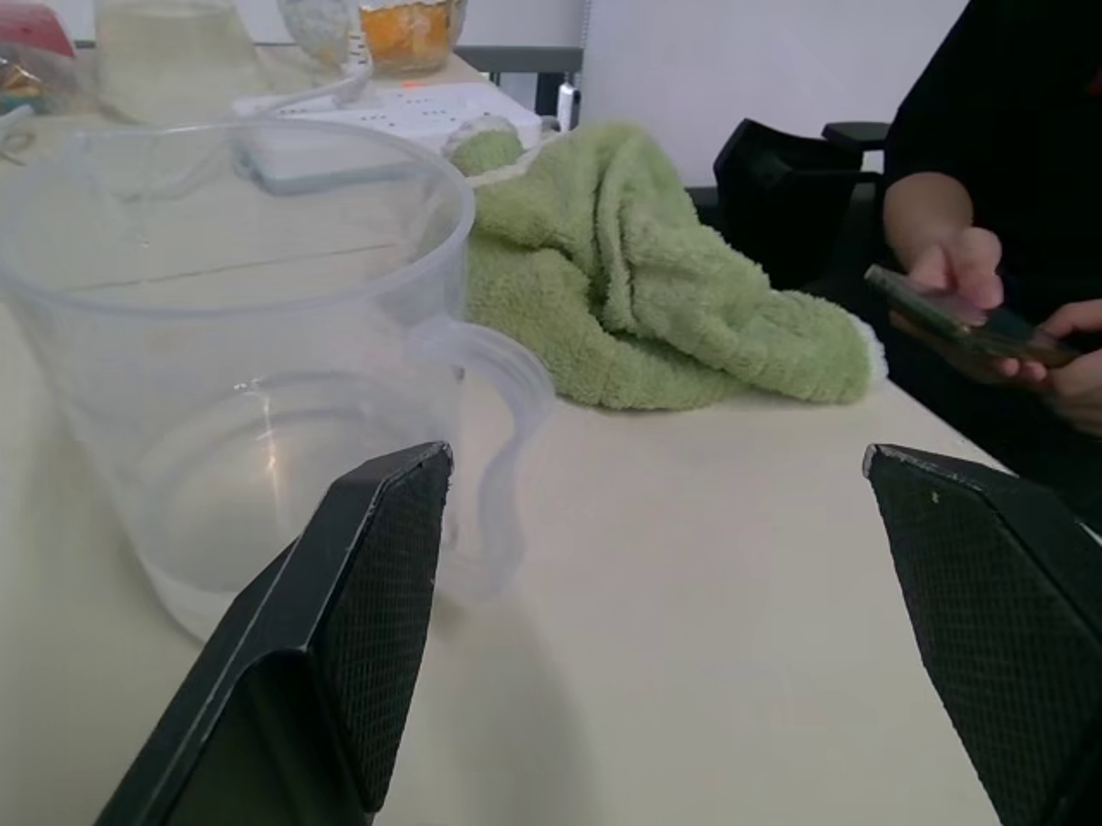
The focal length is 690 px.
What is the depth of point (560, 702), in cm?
16.4
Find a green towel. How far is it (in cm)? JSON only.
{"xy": [594, 265], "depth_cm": 26.6}
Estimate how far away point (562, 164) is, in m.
0.283
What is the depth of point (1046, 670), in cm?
6.2
